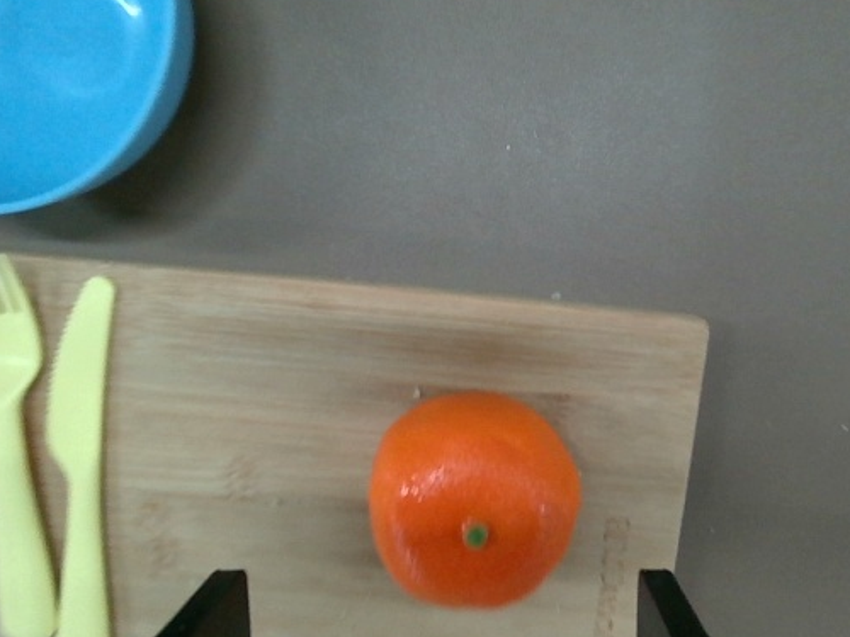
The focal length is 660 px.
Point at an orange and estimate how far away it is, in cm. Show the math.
Pixel: (476, 500)
Endpoints: (475, 391), (475, 607)
Apparent span = 607 - 391 = 216 px
Physical span ~ 7.2 cm
Distance from the camera = focal length * physical span / apparent span = 660 * 7.2 / 216 = 22.0 cm
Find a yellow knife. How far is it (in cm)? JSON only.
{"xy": [84, 449], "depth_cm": 25.8}
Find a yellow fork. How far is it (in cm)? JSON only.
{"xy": [2, 430], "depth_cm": 25.3}
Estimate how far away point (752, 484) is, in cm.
28.0
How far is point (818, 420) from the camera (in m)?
0.276
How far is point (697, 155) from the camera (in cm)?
26.0
